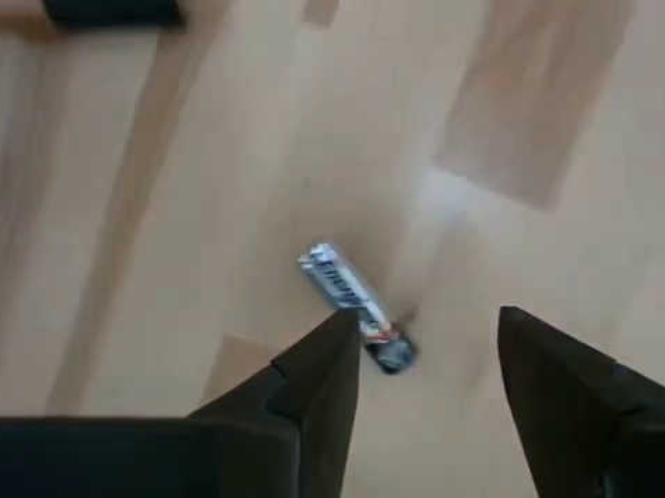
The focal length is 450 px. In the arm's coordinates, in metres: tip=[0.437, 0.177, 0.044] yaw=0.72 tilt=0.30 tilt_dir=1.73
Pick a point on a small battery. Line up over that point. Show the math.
Small battery: at (324, 263)
Where the gripper would land: (397, 294)
Error right in the image ≈ -0.024 m
Error up in the image ≈ 0.013 m
Image right, in the arm's axes = (cos(yaw), sin(yaw)) = (cos(0.72), sin(0.72)) = (0.752, 0.659)
Image up, in the arm's axes = (-sin(yaw), cos(yaw)) = (-0.659, 0.752)
Move = error right × image right + error up × image up = -0.024 × (0.752, 0.659) + 0.013 × (-0.659, 0.752) = (-0.027, -0.006) m
New position = tip + move = (0.437, 0.177) + (-0.027, -0.006) = (0.410, 0.171) m
Length of the move = √((-0.027)² + (-0.006)²) = 0.028 m
Lined up already (within 0.02 m)? 0.028 ≥ 0.02, so no
